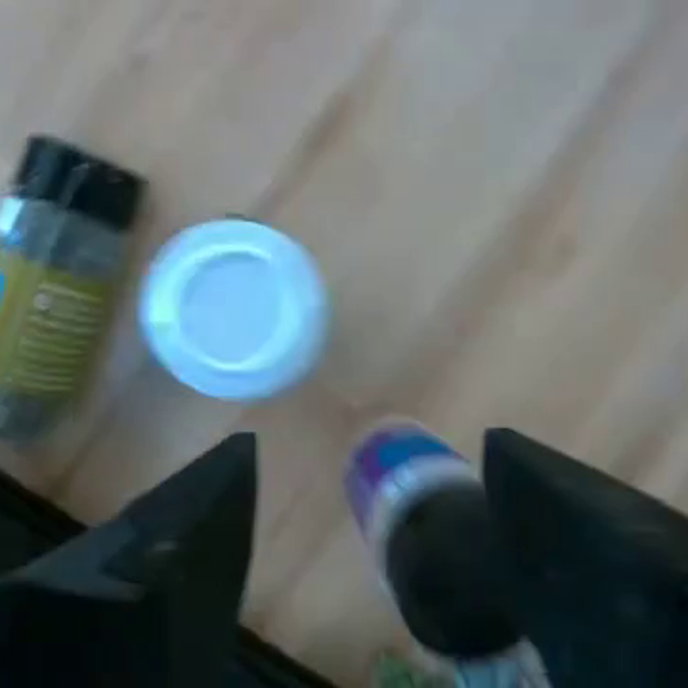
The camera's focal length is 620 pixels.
Check whether the width of the white-capped jar @ (236, 306) is under 4 inches. Answer yes or no.
Yes.

Say which is more distant from the camera: the white-capped jar @ (236, 306) or the black-capped jar @ (44, 285). Answer in a sentence.
The black-capped jar is further.

Please tell me the depth of the dark-capped jar @ (427, 545) as seen from the camera. (Unit: inches) Round it. Tell me briefly.
About 7 inches.

